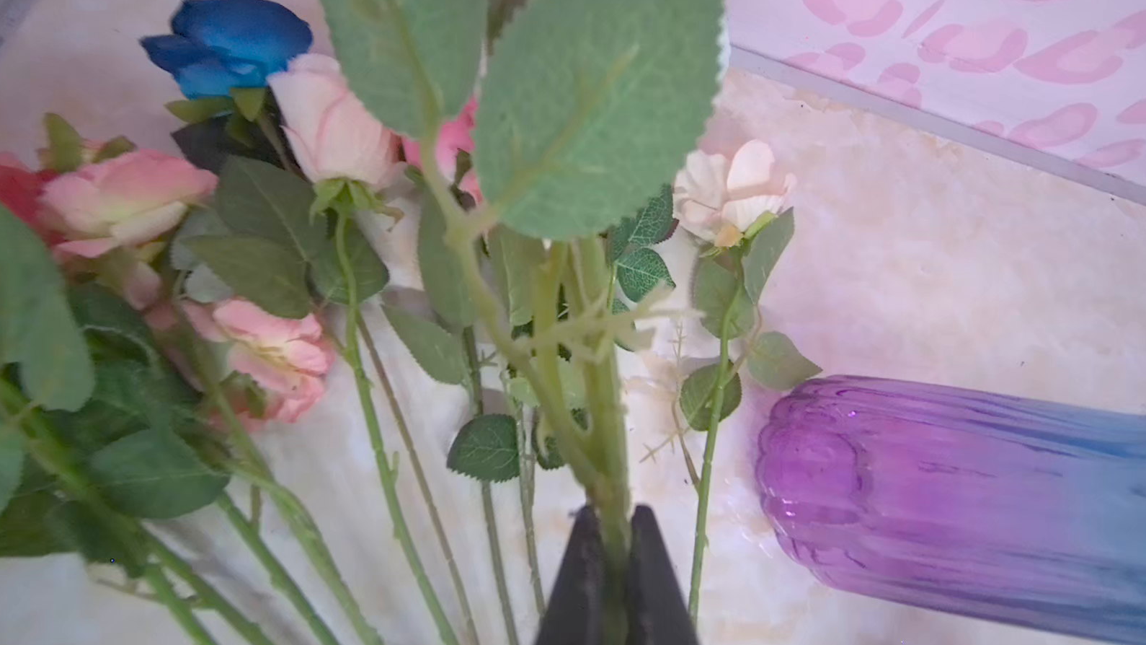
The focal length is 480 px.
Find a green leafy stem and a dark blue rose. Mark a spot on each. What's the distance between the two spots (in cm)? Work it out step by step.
Green leafy stem: at (600, 462), depth ~ 8.0 cm
Dark blue rose: at (229, 42), depth ~ 22.9 cm
Difference in the image plane ~ 22.0 cm
Depth difference = 22.9 - 8.0 = 14.9 cm
Total distance = sqrt(difference in the image plane**2 + depth difference**2) = sqrt(22.0**2 + 14.9**2) = 26.6 cm
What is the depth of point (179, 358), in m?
0.198
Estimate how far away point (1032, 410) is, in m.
0.180
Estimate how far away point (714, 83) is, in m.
0.062
